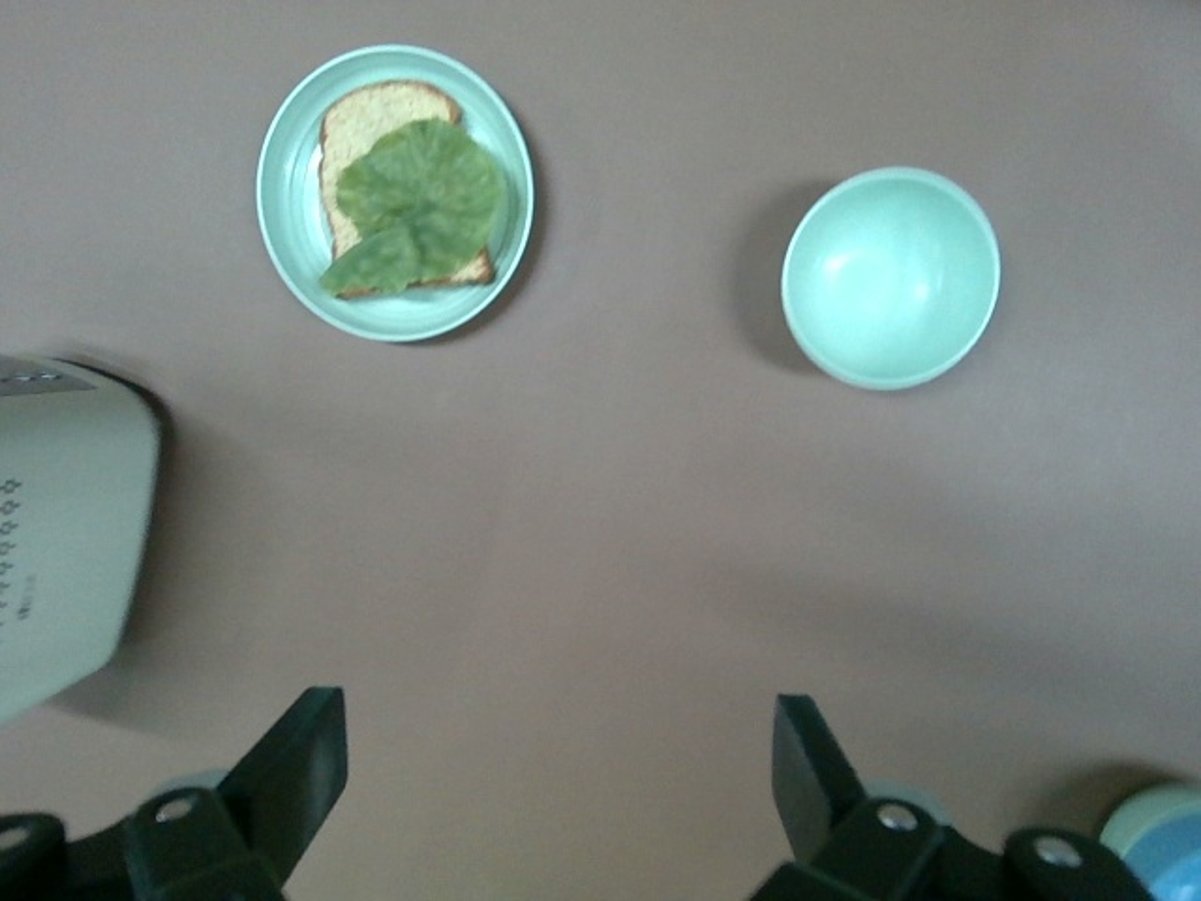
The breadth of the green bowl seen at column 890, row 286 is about 13.5 centimeters.
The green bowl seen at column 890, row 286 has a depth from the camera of 49.8 centimeters.
